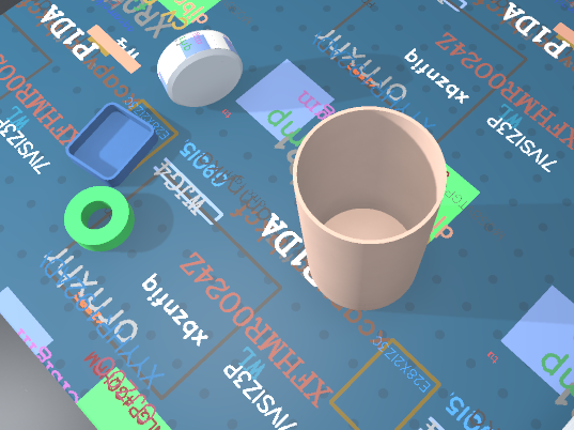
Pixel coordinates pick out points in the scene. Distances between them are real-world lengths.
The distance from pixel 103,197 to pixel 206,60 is 17 centimeters.
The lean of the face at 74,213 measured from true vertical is 90 degrees.
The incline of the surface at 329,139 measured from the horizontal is 90 degrees.
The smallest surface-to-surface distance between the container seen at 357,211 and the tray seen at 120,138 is 20 centimeters.
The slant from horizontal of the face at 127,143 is 0 degrees.
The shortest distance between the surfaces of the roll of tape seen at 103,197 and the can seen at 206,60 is 11 centimeters.
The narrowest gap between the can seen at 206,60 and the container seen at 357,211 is 18 centimeters.
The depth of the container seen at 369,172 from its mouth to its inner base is 18 centimeters.
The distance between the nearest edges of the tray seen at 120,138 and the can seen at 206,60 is 3 centimeters.
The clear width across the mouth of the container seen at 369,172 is 11 centimeters.
